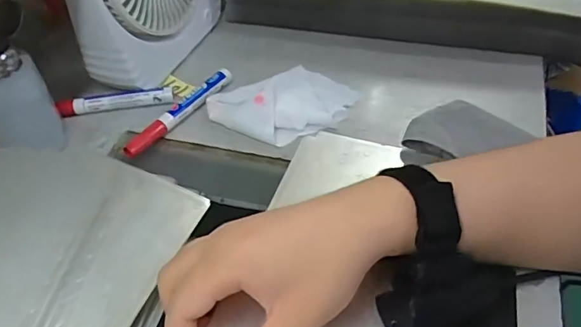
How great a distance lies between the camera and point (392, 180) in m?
0.29

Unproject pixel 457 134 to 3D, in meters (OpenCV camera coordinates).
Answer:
(0.145, -0.025, 0.417)

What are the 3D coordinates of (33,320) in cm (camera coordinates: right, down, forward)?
(-15.0, 9.2, 28.6)

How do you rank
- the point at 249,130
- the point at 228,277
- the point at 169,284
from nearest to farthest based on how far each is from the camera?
the point at 228,277, the point at 169,284, the point at 249,130

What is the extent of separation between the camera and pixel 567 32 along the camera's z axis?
1.623ft

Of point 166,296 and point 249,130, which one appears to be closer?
point 166,296

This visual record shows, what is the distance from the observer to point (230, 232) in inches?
10.88

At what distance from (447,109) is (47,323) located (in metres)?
0.36

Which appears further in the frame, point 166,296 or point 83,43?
point 83,43

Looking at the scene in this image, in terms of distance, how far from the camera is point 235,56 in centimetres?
54.2

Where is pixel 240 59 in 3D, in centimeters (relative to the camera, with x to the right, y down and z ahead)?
(-5.6, -11.5, 53.9)

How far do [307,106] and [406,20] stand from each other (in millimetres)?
173

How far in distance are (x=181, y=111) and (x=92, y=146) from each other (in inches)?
3.71

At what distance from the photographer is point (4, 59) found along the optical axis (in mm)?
404

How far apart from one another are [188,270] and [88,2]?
0.28m

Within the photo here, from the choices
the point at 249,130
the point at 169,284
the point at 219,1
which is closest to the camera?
the point at 169,284

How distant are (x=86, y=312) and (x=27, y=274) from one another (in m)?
0.04

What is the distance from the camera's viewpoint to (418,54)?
21.52 inches

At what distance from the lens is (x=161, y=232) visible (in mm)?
359

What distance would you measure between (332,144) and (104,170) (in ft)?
0.61

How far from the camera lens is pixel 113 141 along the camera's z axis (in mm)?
470

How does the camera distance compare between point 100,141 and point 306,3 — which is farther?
point 306,3

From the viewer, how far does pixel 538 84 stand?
1.617ft
